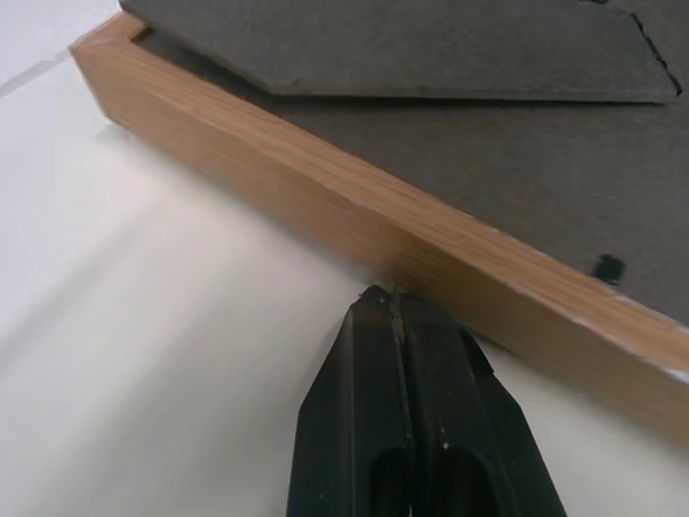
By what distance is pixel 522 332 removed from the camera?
0.270 ft

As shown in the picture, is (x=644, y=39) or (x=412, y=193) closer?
(x=412, y=193)

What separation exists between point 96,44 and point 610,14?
0.128 metres

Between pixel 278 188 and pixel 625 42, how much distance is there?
97mm

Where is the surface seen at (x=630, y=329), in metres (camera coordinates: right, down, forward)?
(0.046, 0.012, 0.073)

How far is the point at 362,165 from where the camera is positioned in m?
0.087

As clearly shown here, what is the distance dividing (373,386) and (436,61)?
7.3cm

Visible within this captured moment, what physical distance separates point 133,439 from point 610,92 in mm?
126

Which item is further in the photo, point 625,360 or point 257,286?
point 257,286

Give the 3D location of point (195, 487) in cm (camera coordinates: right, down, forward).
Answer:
(-2.7, 4.2, 8.3)

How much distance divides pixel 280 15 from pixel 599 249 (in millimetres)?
82

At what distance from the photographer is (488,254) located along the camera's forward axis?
0.079 metres

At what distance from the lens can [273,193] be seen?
96 millimetres

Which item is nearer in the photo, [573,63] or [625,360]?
[625,360]

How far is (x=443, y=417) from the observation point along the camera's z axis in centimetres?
5.9

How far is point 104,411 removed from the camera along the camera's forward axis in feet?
0.297

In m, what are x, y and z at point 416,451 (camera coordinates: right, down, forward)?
(0.009, 0.025, 0.059)

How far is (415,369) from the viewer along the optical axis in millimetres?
66

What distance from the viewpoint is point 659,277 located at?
83 mm

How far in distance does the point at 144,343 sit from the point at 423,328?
0.060m

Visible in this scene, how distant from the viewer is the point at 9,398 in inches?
3.59
